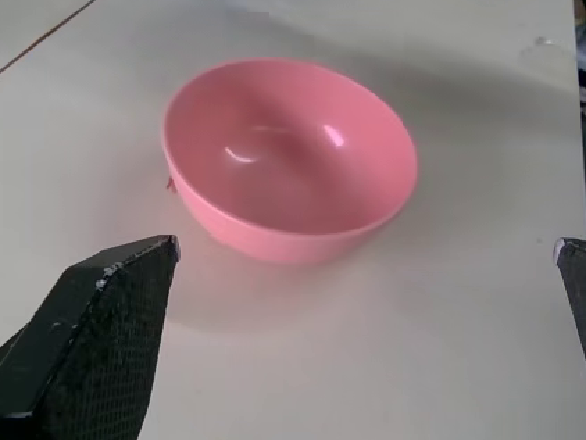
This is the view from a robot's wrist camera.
What's the difference between how far the surface at [254, 47] is and how far the surface at [36, 329] is from the camera, in millimetres?
The surface at [254, 47] sits 329 mm further back.
Taking depth into account, what's the distance between the surface at [254, 47] and the surface at [367, 297], in millimetres?
Looks like 213 mm.
What distance separates the surface at [367, 297] from the camera, in millimetres?
It's about 277 mm away.
depth of the surface at [456, 268]
(in millimetres)
299 mm from the camera.
Tell me the distance between the surface at [167, 288] and the surface at [172, 3]. (in millimetres)
Somewhere around 363 mm.
